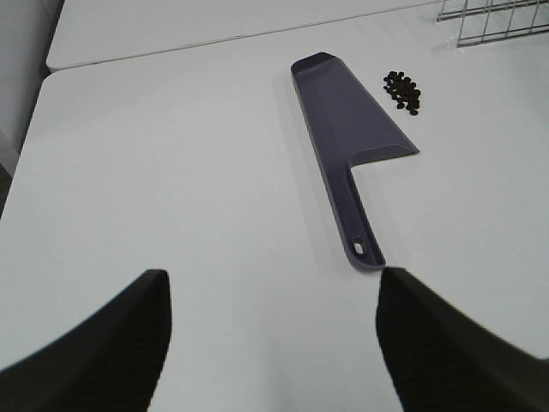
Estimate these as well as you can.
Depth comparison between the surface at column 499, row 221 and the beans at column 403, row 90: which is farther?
the beans at column 403, row 90
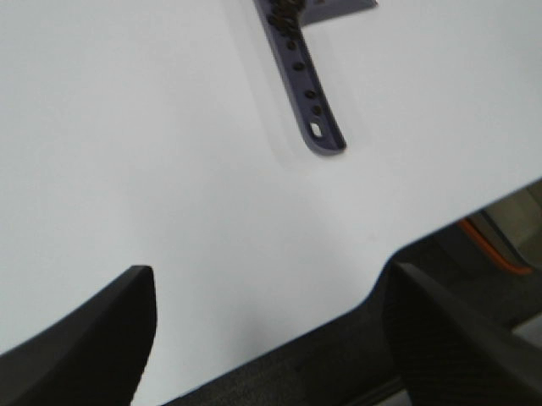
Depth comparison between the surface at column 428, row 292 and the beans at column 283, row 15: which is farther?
the beans at column 283, row 15
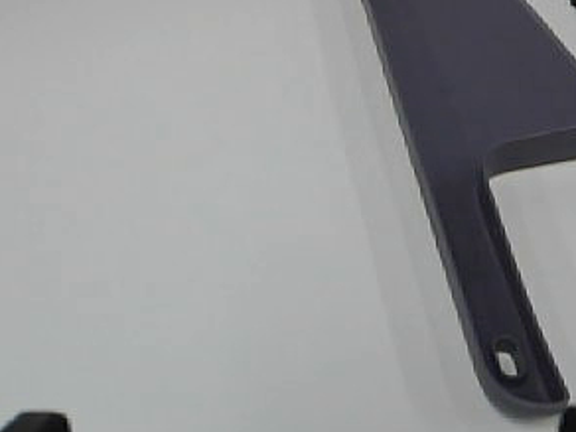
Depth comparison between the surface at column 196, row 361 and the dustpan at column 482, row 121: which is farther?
the dustpan at column 482, row 121
